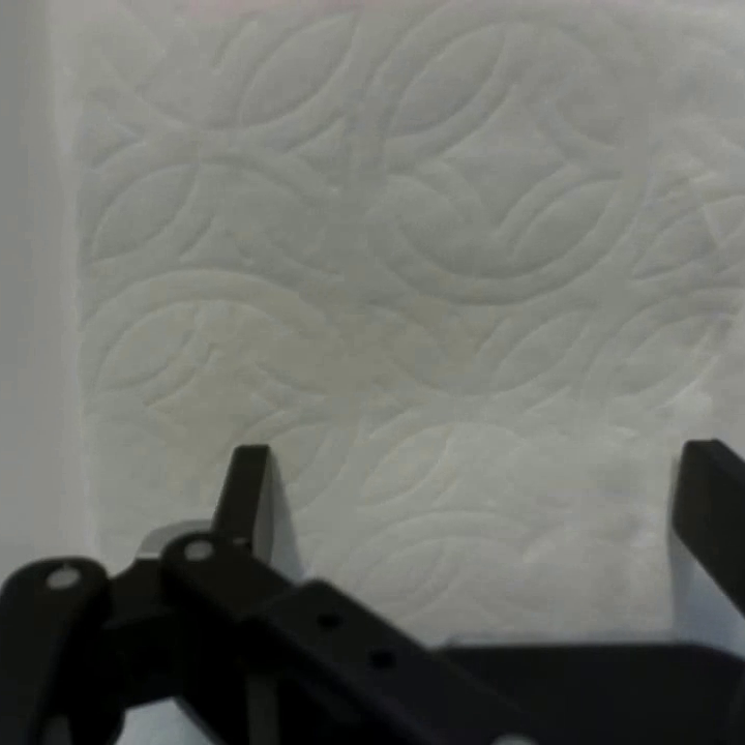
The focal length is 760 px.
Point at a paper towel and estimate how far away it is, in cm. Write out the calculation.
Pixel: (426, 260)
Edges: (80, 320), (739, 320)
Size in pixels = 739 − 80 = 659 px
Actual size ≈ 13.9 cm
Depth = focal length × actual size ÷ size in pixels = 760 × 13.9 ÷ 659 = 16.0 cm
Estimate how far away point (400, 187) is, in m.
0.148
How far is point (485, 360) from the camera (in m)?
0.161
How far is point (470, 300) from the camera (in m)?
0.156
